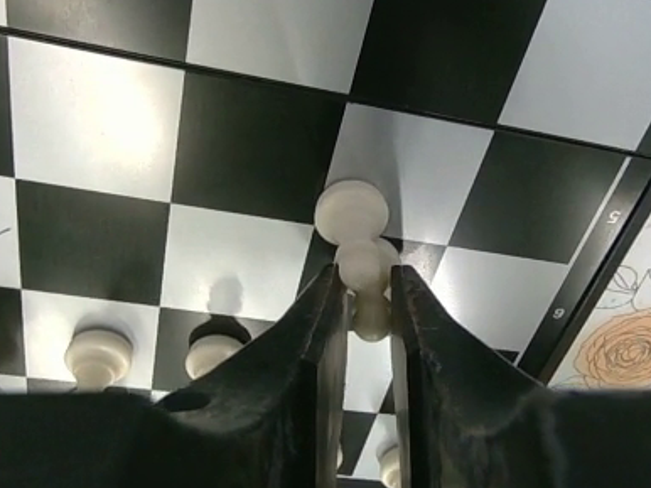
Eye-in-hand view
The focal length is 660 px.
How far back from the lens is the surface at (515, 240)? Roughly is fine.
153 mm
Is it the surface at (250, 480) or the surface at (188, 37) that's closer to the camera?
The surface at (250, 480)
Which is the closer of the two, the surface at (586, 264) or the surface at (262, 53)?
The surface at (262, 53)
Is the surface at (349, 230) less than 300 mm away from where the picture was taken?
Yes
